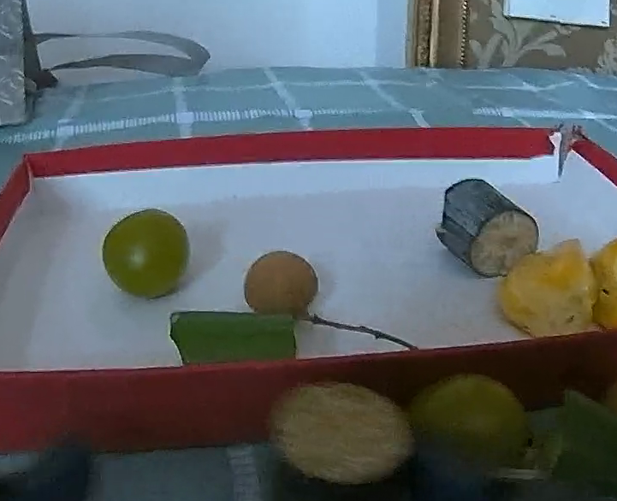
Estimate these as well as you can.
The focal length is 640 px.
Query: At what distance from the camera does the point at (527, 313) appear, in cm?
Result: Roughly 24.0cm.
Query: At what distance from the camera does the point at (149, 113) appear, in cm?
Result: Roughly 48.9cm.
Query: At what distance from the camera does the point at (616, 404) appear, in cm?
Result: Roughly 18.2cm.
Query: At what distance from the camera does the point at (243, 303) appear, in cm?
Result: Roughly 25.5cm.
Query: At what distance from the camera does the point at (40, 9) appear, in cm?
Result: Roughly 69.4cm.
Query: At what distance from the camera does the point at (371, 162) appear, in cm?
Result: Roughly 35.4cm.
